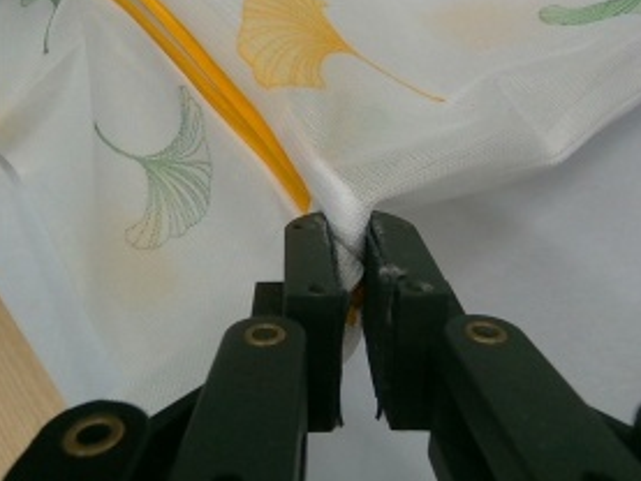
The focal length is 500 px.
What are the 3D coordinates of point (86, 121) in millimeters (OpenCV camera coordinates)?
(-101, -51, 215)

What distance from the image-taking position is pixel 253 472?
5.0 centimetres

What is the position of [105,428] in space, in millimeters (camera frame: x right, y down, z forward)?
(-25, 22, 58)

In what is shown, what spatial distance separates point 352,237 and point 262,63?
0.076 meters

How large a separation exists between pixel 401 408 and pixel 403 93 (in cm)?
11.6

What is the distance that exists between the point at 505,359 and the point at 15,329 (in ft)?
0.668

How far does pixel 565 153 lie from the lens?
15.7 centimetres

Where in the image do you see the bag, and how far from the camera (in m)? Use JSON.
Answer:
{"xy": [343, 211], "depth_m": 0.106}

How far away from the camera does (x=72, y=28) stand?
0.776 feet

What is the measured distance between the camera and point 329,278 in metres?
0.083

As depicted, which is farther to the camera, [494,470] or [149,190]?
[149,190]

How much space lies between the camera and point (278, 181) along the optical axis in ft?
0.530

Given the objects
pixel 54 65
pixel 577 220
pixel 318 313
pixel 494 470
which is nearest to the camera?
pixel 494 470

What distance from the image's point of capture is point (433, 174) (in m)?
0.127

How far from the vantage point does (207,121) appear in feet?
0.581

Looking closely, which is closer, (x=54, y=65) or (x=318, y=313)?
(x=318, y=313)

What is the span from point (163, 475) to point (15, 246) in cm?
18.0

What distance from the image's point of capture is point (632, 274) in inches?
5.76

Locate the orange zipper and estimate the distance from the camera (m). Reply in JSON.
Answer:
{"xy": [209, 77], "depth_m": 0.165}
